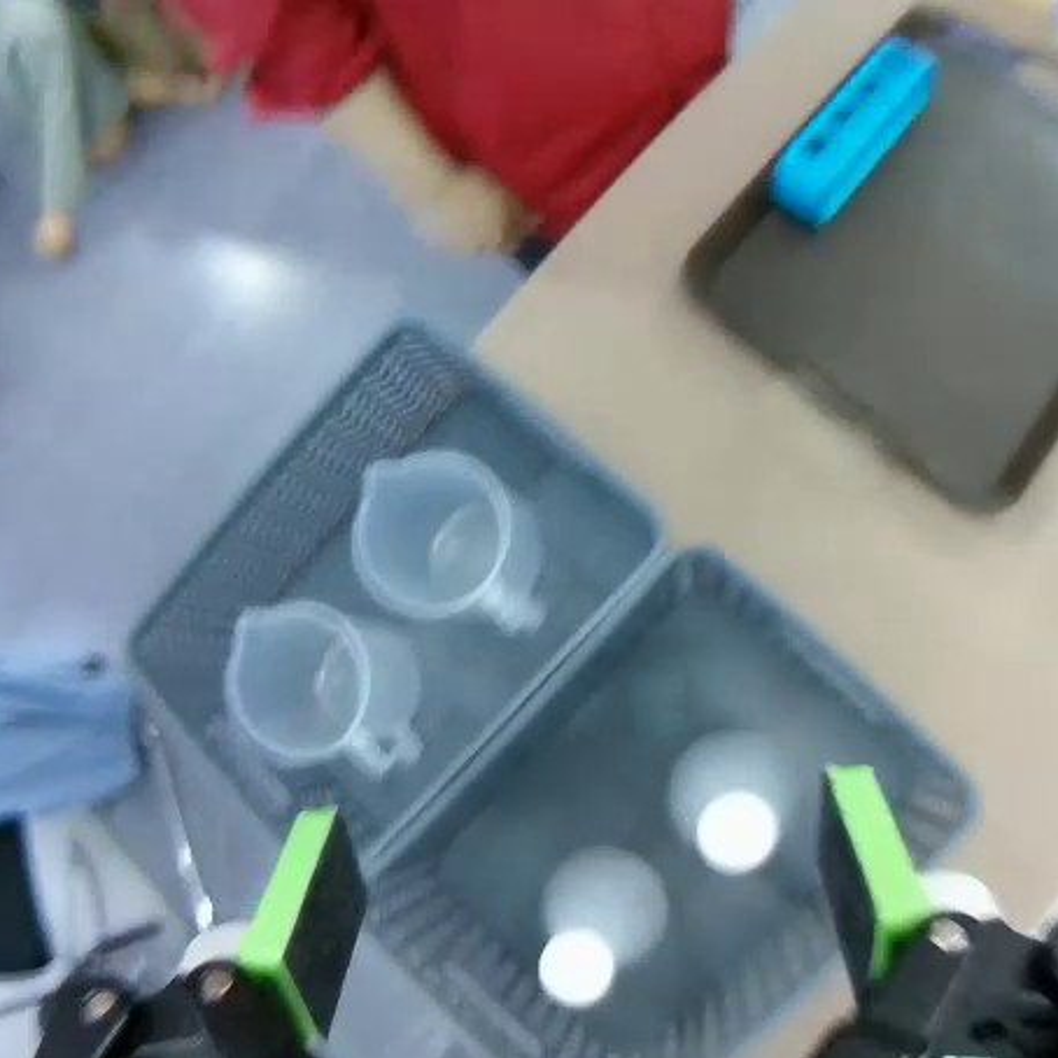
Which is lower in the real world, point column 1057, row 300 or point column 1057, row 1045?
Point column 1057, row 300.
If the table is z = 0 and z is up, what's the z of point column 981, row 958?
~47.9 cm.
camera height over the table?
~57.7 cm.
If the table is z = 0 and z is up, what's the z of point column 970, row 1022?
~48.2 cm.
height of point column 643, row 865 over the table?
~1.6 cm.
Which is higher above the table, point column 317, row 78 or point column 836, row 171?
Point column 317, row 78.
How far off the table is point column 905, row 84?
~5.8 cm.
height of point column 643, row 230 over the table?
~0.0 cm.
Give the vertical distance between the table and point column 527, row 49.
~8.1 cm.
